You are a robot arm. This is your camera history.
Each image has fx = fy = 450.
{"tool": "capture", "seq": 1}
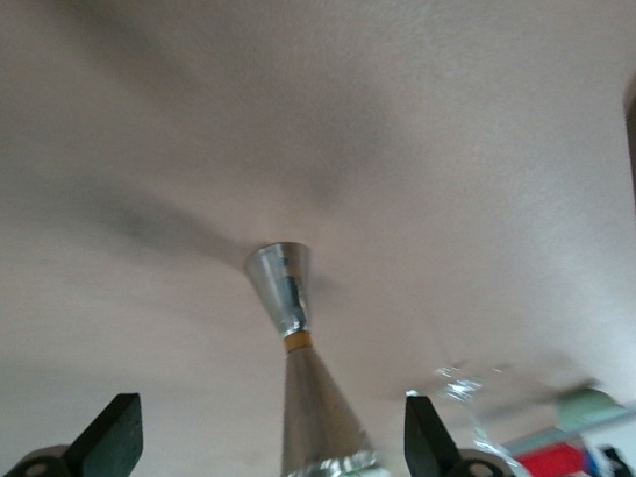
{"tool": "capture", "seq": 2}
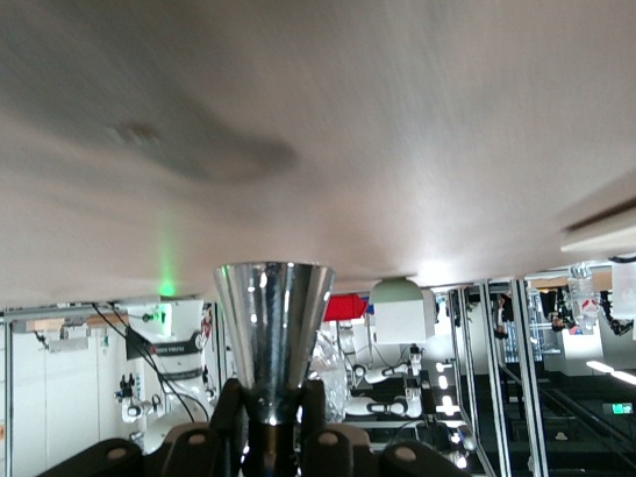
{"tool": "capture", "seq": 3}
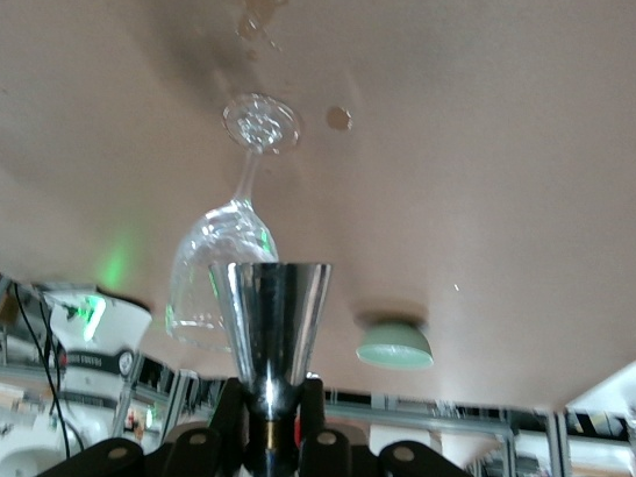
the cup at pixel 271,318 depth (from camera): 5.3in.
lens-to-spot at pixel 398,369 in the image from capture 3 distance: 44.0in.
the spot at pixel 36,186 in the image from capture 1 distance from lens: 6.9in.
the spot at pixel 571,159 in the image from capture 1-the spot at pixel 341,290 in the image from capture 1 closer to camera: The spot at pixel 571,159 in the image from capture 1.
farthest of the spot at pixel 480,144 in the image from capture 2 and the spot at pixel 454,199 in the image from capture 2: The spot at pixel 454,199 in the image from capture 2.
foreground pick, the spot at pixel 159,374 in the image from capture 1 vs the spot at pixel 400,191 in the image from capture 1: The spot at pixel 400,191 in the image from capture 1.
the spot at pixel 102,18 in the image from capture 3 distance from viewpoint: 12.6in.
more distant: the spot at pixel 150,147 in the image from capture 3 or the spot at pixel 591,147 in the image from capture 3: The spot at pixel 150,147 in the image from capture 3.
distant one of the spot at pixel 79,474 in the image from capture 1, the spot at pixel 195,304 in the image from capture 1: The spot at pixel 195,304 in the image from capture 1.
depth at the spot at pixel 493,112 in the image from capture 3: 14.1in.
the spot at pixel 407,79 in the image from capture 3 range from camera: 13.4in.
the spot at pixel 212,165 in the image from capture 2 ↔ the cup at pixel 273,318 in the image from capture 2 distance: 1.9in.
